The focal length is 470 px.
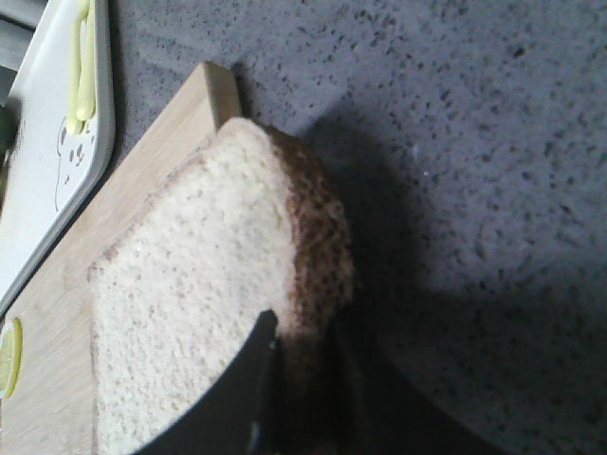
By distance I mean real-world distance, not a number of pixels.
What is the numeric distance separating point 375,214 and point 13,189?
498 millimetres

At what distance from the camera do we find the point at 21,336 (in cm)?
34.2

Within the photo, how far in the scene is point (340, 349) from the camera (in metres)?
0.09

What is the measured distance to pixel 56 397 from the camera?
0.896 ft

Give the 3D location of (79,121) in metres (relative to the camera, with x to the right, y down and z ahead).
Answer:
(-0.168, -0.072, 0.358)

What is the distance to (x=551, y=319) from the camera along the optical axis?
0.332ft

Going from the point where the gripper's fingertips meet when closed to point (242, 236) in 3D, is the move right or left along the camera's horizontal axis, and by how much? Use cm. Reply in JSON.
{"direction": "left", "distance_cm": 1.9}

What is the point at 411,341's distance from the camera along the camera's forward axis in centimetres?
12.5

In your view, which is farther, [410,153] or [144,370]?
[144,370]

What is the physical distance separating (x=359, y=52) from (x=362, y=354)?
4.19 inches

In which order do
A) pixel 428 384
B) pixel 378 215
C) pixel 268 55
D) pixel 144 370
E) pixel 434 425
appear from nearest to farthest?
1. pixel 434 425
2. pixel 428 384
3. pixel 378 215
4. pixel 144 370
5. pixel 268 55

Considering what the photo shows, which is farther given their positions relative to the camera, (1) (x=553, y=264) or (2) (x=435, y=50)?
(2) (x=435, y=50)

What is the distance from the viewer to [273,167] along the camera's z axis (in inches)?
4.80

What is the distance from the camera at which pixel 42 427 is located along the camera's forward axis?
11.13 inches

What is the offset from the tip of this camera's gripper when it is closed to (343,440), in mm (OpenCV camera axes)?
(6, 13, -22)

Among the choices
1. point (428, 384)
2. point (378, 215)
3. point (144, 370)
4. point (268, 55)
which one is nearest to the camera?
point (428, 384)

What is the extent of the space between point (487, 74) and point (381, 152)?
1.42 inches

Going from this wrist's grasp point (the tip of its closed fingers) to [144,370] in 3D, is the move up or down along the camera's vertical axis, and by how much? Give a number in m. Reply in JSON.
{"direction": "down", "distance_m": 0.020}

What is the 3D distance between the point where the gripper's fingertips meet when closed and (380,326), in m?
0.03

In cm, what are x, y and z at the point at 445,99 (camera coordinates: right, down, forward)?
(4.0, -3.3, 13.0)

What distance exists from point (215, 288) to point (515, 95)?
9.6 centimetres

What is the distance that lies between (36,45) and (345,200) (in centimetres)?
49.8

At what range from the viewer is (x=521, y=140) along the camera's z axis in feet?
0.37

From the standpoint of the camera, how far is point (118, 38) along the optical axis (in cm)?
34.5

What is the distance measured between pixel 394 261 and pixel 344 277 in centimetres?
2.9

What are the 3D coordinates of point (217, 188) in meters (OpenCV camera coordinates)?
(-0.026, -0.009, 0.144)

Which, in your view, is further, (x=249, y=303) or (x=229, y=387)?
(x=249, y=303)
